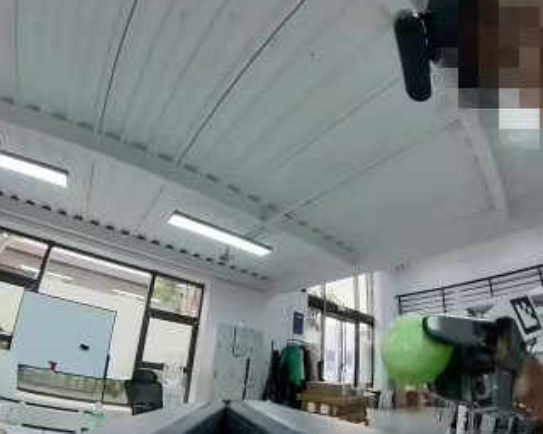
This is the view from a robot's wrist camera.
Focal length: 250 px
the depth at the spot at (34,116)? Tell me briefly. It's roughly 1.5 m from the lens.
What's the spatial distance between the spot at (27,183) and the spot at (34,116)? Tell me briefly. Estimated: 1.3 m.
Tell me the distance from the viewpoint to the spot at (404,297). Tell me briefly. Looks like 7.6 m.
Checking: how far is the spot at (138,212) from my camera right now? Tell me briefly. Around 2.9 m.
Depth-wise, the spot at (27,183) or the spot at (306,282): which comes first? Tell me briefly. The spot at (27,183) is the nearer one.
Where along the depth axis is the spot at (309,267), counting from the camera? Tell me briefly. The spot at (309,267) sits about 4.2 m away.
